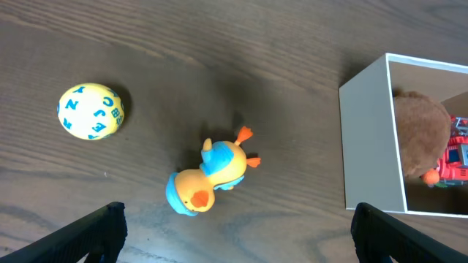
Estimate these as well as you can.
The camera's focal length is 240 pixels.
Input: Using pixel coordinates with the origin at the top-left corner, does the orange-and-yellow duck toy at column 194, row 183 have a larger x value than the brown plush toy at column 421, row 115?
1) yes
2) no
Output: 2
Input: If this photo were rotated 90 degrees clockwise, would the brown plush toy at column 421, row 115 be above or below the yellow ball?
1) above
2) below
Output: 2
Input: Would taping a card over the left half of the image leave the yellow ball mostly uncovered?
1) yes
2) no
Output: 2
